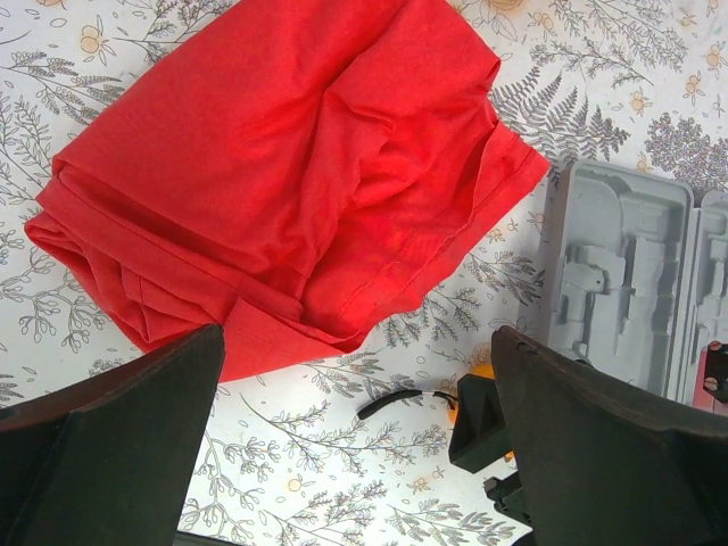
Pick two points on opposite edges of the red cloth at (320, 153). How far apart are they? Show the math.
Physical span ~ 29.3 cm
Edge pixels: (125, 335), (463, 21)
Apparent span = sqrt((463 - 125)**2 + (335 - 21)**2) = 461 px
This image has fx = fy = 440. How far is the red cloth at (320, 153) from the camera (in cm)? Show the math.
Distance = focal length * physical span / apparent span = 440 * 29.3 / 461 = 28.0 cm
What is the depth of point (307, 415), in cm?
31.7
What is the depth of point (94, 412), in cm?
7.8
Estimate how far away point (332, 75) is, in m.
0.29
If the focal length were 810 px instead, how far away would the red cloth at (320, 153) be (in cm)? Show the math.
Distance = focal length * physical span / apparent span = 810 * 29.3 / 461 = 51.5 cm
